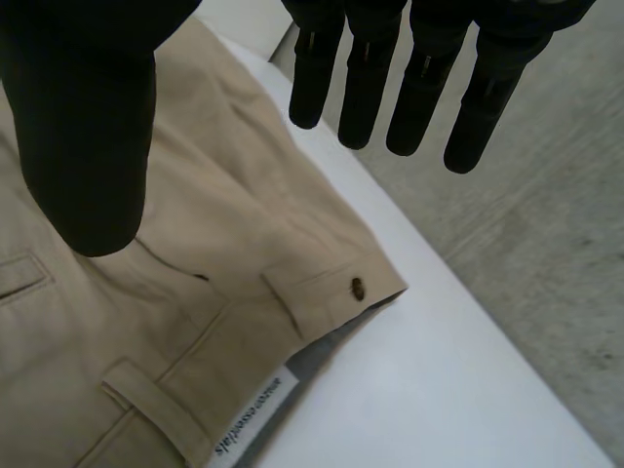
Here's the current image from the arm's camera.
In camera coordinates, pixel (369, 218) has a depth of 20.1in.
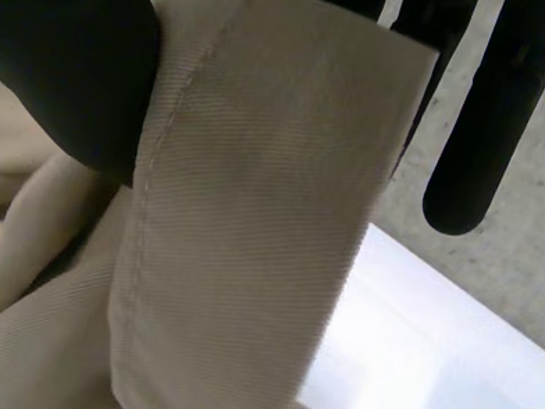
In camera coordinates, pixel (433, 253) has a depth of 24.1in.
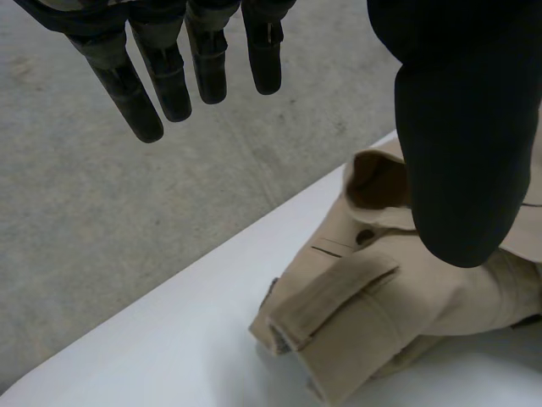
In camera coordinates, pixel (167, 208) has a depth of 23.5in.
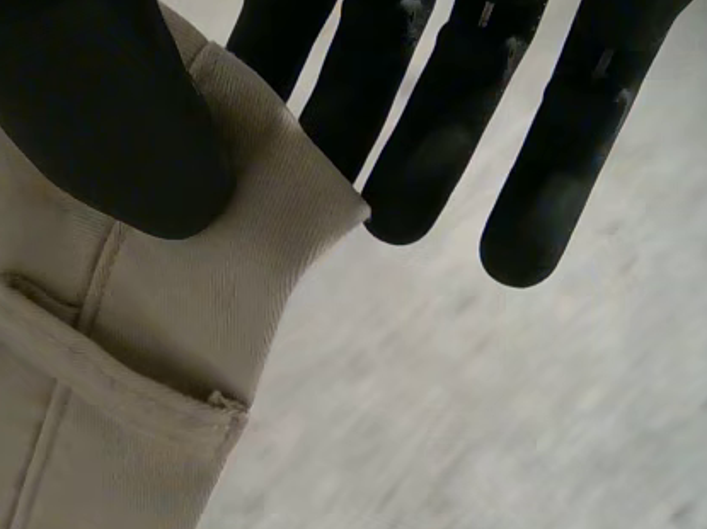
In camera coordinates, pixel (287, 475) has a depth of 21.2in.
